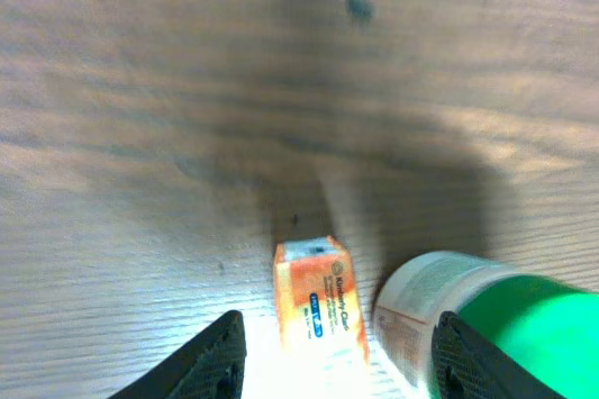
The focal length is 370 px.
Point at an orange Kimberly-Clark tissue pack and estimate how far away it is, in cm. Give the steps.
Location: (323, 331)
Edges: (279, 321), (360, 307)
Size in the image = sqrt((360 - 279)**2 + (321 - 307)**2) = 82 px
Physical size ~ 2.7 cm
Distance from the camera = focal length * physical size / size in the image = 370 * 2.7 / 82 = 12.2 cm
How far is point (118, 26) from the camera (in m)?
0.15
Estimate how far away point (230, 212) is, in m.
0.16
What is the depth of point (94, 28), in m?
0.15
